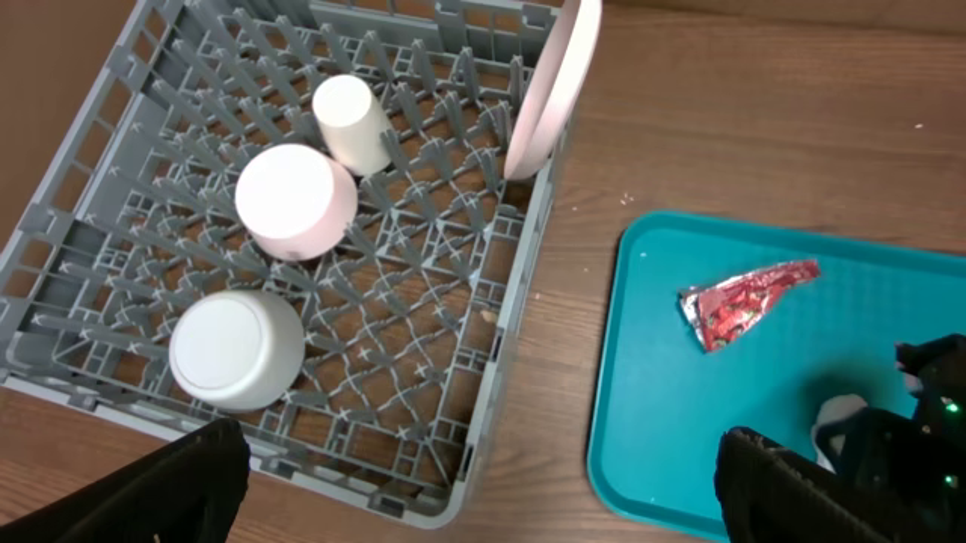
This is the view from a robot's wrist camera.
### I'd like the distance from the camera to the teal tray seen at (679, 392).
A) 30.5 inches B) 49.5 inches C) 18.8 inches
C

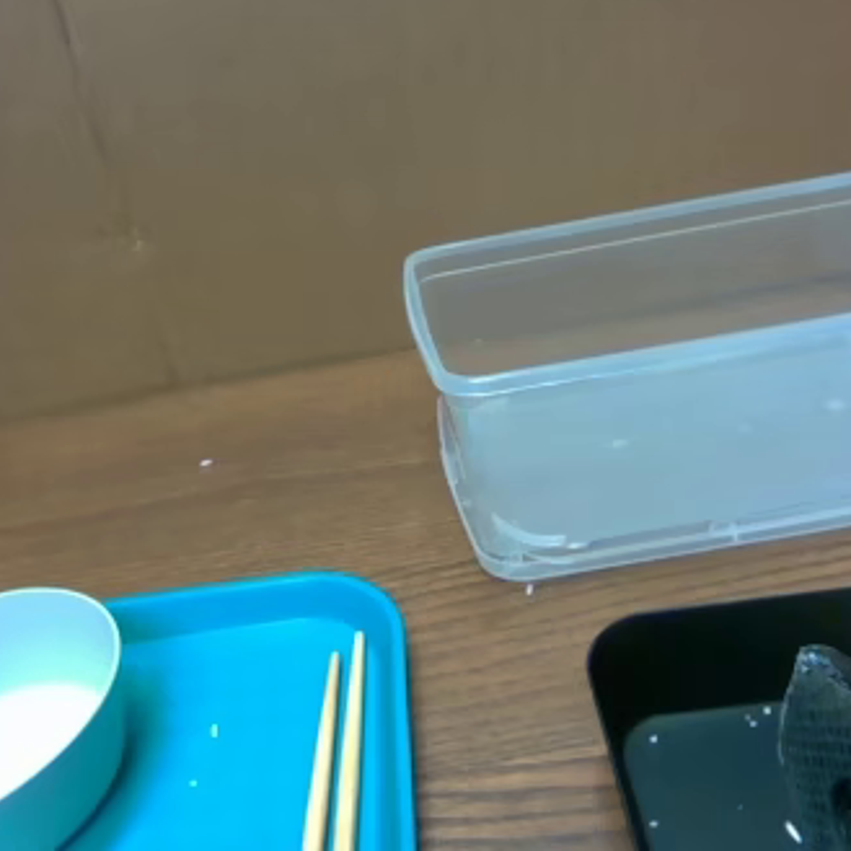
### I'd like the distance from the camera to the wooden stick seen at (329, 691).
A) 23.7 inches B) 7.1 inches C) 3.9 inches D) 13.0 inches
D

